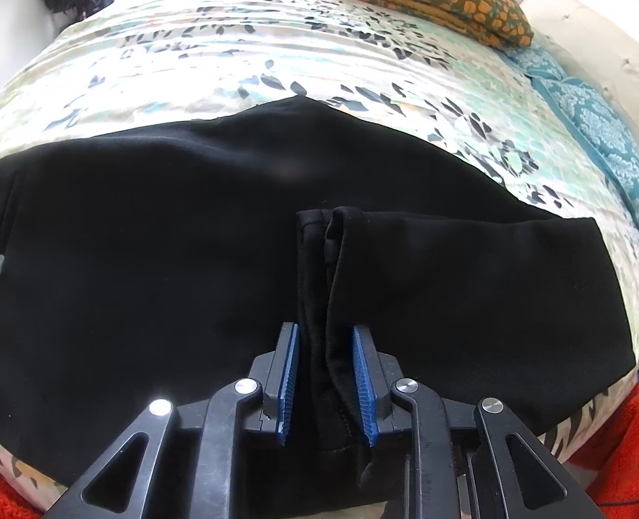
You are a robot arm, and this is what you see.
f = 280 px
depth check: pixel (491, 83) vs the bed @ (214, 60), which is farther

Pixel (491, 83), by depth.

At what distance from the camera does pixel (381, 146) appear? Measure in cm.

Pixel (381, 146) sits about 17.5 centimetres away.

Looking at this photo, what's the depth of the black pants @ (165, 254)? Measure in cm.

It's about 12.0 centimetres away.

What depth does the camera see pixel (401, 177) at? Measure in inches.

Maybe 6.7 inches.

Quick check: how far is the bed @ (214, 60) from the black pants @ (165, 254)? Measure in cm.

Somewhere around 26.5 centimetres.

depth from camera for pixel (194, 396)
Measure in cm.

I'd estimate 10.0 centimetres.

